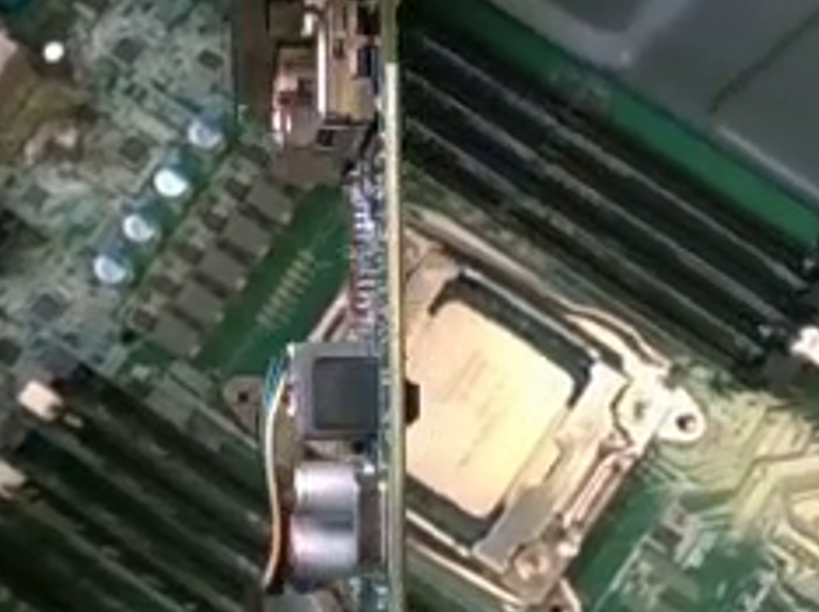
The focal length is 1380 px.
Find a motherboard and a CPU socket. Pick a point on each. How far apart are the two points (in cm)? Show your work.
Motherboard: pixel (750, 494), depth ≈ 33.6 cm
CPU socket: pixel (547, 396), depth ≈ 33.4 cm
Difference across the image ≈ 5.6 cm
Depth difference = 33.6 - 33.4 = 0.2 cm
Total distance = √(difference across the image² + depth difference²) = √(5.6² + 0.2²) = 5.6 cm
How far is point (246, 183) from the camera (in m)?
0.353
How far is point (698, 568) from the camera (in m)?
0.335
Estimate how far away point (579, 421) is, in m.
0.336
